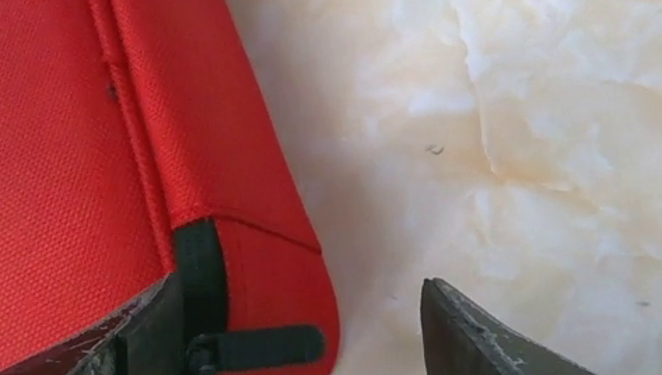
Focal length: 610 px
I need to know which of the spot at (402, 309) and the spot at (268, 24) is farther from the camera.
the spot at (268, 24)
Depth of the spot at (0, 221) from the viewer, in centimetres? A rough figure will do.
16 centimetres
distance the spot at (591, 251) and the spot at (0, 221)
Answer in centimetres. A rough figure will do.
18 centimetres
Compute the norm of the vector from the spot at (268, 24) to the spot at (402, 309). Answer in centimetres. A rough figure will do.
14 centimetres
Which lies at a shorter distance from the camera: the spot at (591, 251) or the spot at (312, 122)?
the spot at (591, 251)
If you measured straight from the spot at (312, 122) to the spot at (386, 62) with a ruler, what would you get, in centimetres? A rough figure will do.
4 centimetres
